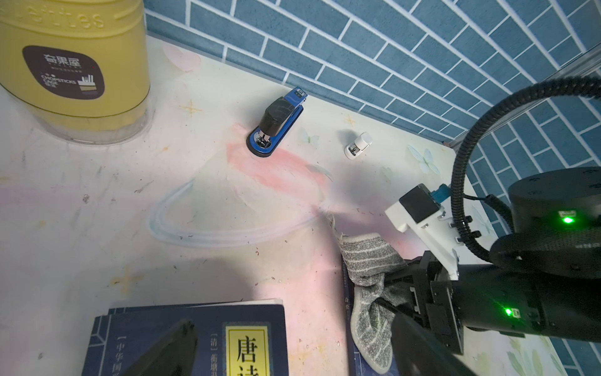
**Question:** Please estimate the fingertips' distance from the blue stapler at (282,112). Roughly is fine. Don't use digits.
**Answer:** Ten inches

**Question:** Please estimate the fingertips' distance from the book at (216,338). Roughly is fine. Don't use digits.
**Answer:** Three inches

**Question:** Please estimate the fingertips' distance from the grey striped cloth at (372,259). Roughly is fine. Don't use digits.
**Answer:** Seven inches

